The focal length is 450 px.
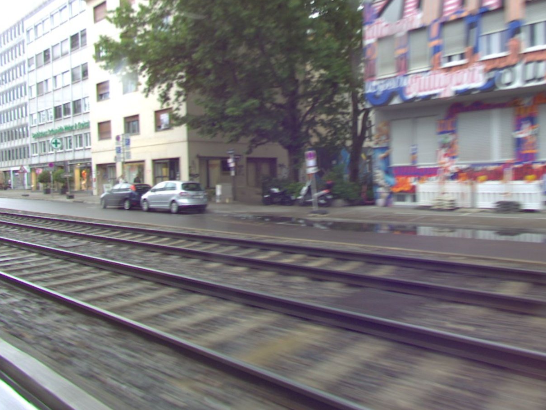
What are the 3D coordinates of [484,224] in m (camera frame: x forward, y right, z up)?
(13.81, 6.57, -0.59)

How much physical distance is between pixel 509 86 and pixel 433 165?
4.48 metres

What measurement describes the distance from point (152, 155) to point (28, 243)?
21.2 meters

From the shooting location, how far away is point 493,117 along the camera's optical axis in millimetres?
16875

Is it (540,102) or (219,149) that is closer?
(540,102)

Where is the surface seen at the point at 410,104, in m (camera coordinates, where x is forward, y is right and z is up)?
(17.97, 5.60, 3.98)

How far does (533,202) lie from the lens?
15.4 metres

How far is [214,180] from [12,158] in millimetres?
63424

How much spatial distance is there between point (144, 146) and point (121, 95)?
510 centimetres

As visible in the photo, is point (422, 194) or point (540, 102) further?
point (422, 194)

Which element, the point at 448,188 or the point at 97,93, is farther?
the point at 97,93

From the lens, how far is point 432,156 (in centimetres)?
1867

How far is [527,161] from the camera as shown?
1603 cm

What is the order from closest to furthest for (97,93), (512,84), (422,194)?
1. (512,84)
2. (422,194)
3. (97,93)

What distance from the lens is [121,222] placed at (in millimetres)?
19583

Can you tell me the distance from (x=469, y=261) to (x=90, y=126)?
4167 centimetres

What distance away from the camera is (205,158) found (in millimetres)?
31234

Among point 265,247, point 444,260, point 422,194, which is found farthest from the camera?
point 422,194

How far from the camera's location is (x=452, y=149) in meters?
17.9

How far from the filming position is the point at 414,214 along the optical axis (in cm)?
1738

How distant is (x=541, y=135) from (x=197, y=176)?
69.3 feet

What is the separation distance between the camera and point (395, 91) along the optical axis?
18.3 m

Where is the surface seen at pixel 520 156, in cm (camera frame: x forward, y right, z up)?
(1617, 913, 173)
